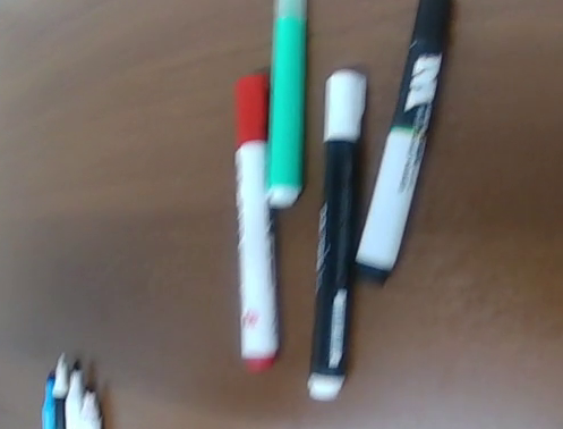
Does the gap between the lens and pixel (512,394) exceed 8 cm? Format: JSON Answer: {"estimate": true}
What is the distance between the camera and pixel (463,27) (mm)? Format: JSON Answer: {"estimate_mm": 200}
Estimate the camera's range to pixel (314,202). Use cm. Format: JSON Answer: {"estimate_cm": 22.8}
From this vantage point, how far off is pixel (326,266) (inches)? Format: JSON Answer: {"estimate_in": 8.1}
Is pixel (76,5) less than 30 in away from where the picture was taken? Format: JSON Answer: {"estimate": true}
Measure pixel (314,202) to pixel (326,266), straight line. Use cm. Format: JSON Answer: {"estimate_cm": 3.6}
